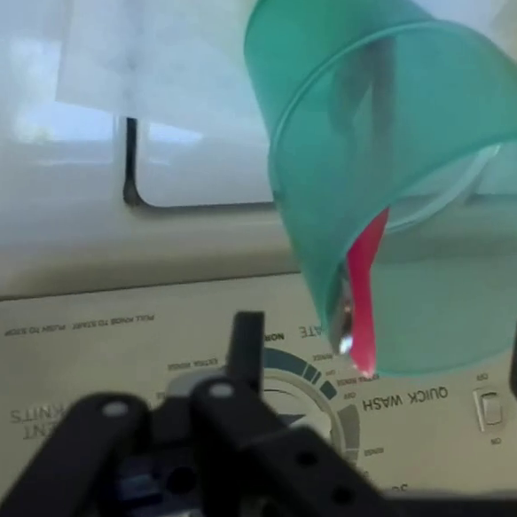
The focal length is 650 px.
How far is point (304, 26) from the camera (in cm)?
21.2
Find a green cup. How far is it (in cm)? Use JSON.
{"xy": [419, 131], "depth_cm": 15.4}
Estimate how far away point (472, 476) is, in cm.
32.4
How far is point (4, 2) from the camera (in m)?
0.225
